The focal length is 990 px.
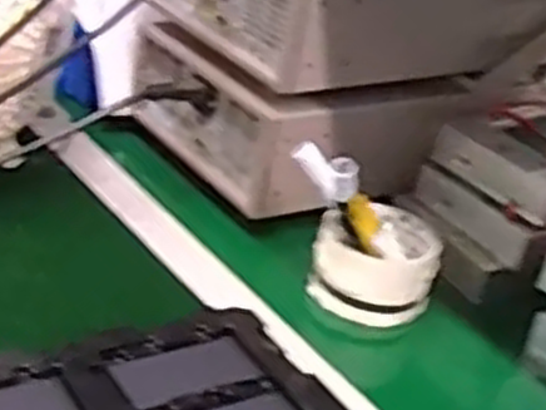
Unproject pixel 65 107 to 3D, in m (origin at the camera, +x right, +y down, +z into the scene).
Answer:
(-0.202, -0.095, 0.966)

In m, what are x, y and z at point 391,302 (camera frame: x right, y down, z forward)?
(0.087, 0.072, 0.734)

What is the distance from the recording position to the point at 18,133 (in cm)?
81.1

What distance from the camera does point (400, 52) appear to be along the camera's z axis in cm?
79.0

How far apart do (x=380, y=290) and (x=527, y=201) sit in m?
0.133

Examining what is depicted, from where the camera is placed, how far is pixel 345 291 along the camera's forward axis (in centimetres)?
73.2

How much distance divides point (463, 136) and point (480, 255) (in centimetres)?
9.6

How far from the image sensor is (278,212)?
2.630 feet

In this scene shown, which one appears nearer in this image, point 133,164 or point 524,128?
point 524,128

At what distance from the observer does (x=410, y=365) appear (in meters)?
0.792

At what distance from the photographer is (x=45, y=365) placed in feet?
1.866

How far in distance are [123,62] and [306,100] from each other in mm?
221

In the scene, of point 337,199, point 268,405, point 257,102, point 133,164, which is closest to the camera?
point 268,405

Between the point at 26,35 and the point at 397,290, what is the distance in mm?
332

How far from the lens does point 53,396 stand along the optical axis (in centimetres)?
54.9

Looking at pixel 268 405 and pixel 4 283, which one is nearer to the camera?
pixel 268 405

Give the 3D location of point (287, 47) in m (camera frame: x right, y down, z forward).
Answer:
(0.010, -0.115, 0.745)

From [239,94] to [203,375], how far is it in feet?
0.934

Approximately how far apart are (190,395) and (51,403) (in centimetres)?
8.3

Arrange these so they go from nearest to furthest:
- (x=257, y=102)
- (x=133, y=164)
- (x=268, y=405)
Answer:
1. (x=268, y=405)
2. (x=257, y=102)
3. (x=133, y=164)

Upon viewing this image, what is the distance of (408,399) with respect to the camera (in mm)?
797

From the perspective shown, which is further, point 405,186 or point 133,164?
point 133,164

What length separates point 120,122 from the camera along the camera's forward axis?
36.64 inches
